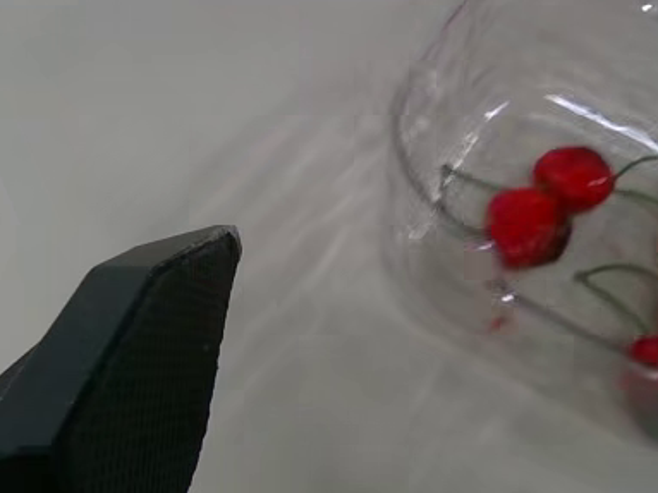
(1) depth check: the spot at 167,273 vs the spot at 499,330, which is farther
A. the spot at 167,273 B. the spot at 499,330
Solution: B. the spot at 499,330
(2) depth of the spot at 344,287
A. 39.0 cm B. 64.1 cm C. 23.7 cm D. 14.4 cm
Solution: C. 23.7 cm
(3) Measure the straight-line distance from the spot at 344,287 to the spot at 282,308.
Solution: 2.2 cm.
(4) Does the spot at 282,308 fall at a range of less than 50 cm from the camera?
A. No B. Yes
Solution: B. Yes
